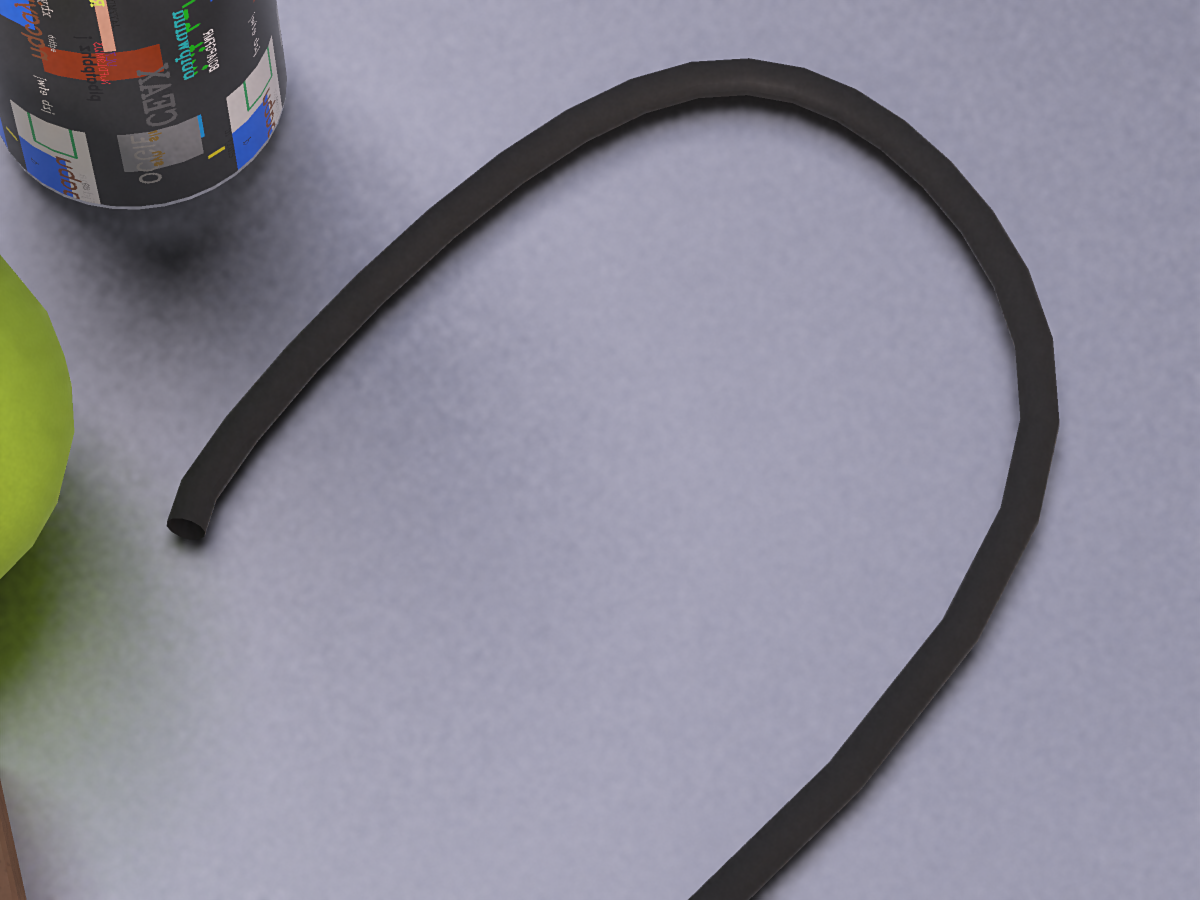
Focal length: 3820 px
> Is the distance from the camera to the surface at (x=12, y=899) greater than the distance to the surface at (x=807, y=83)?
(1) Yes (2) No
(2) No
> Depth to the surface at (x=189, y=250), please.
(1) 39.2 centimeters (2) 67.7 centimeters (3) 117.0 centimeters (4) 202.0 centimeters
(2) 67.7 centimeters
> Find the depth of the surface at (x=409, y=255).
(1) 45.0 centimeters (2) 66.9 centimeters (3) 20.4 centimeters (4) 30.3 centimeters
(2) 66.9 centimeters
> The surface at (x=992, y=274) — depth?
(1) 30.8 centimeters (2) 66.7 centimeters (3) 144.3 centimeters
(2) 66.7 centimeters
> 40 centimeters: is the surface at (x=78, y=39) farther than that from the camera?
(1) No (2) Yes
(2) Yes
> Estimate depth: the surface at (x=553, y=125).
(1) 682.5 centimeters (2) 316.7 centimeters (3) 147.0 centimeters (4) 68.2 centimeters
(4) 68.2 centimeters
